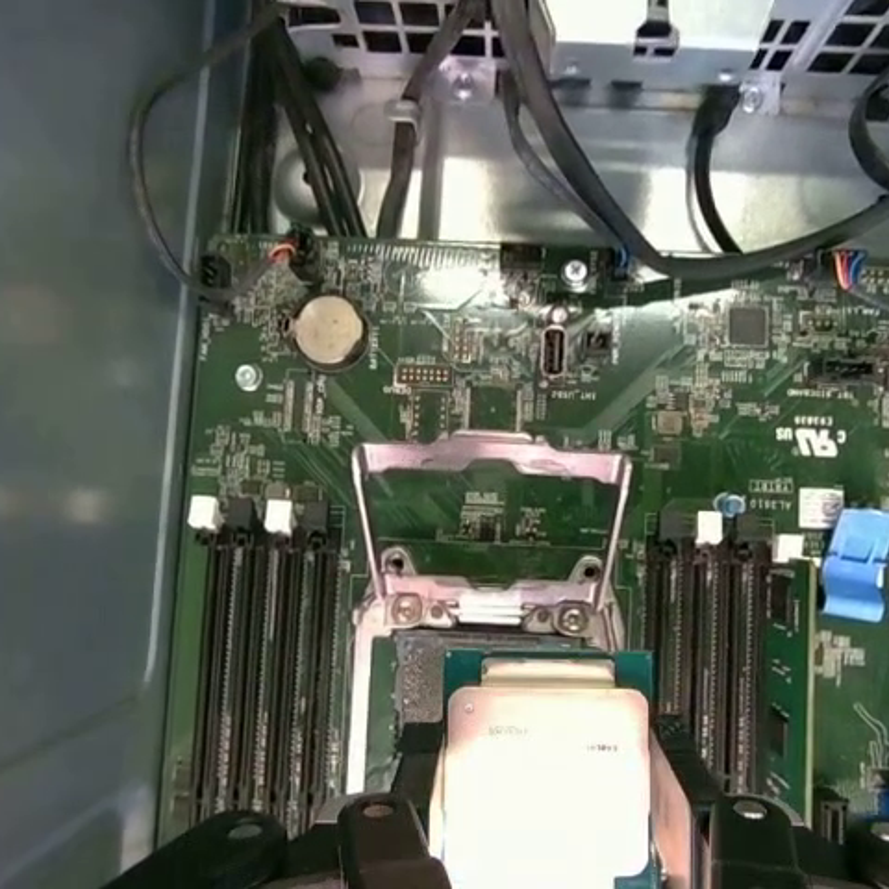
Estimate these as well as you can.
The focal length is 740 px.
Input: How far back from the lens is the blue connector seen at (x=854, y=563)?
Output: About 207 mm.
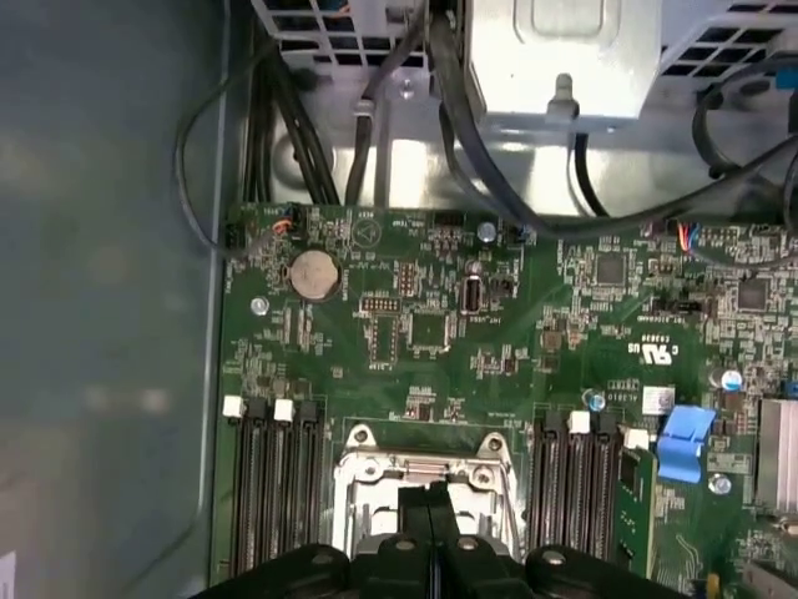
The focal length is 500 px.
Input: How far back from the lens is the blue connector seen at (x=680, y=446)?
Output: About 199 mm.
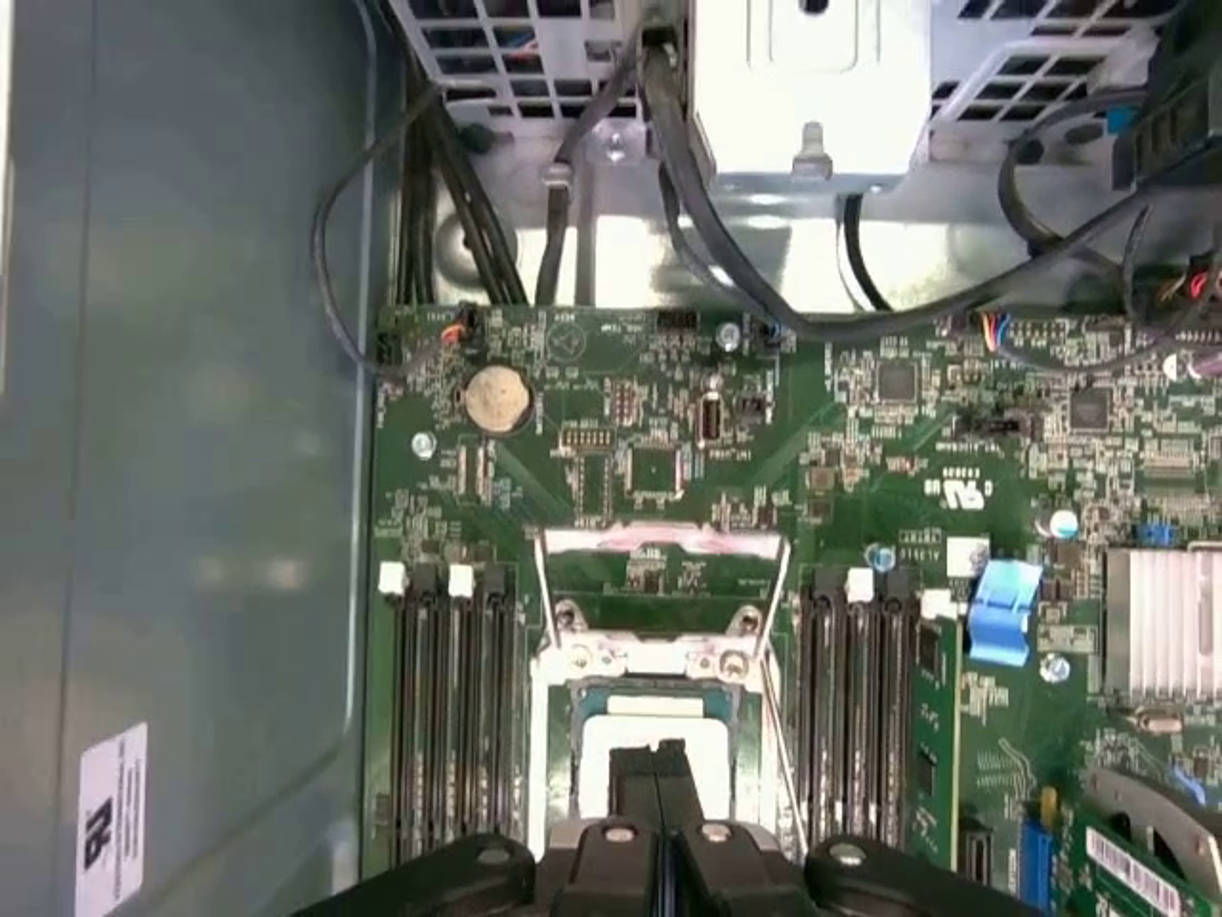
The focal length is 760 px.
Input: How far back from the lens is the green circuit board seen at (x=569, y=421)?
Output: About 236 mm.
